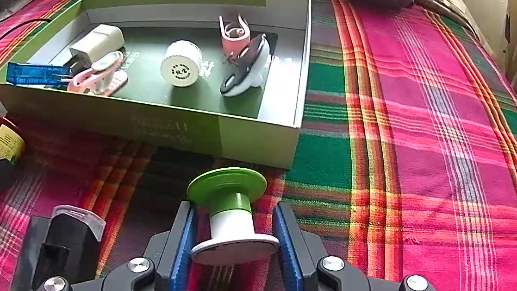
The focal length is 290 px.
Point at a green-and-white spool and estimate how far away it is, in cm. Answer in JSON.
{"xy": [227, 191], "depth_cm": 11.2}
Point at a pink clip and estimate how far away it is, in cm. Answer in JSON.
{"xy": [101, 79], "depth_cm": 18.3}
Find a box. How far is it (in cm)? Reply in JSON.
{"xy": [255, 126], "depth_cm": 13.1}
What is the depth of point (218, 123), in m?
0.137
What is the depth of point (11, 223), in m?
0.132
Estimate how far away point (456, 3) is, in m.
0.302
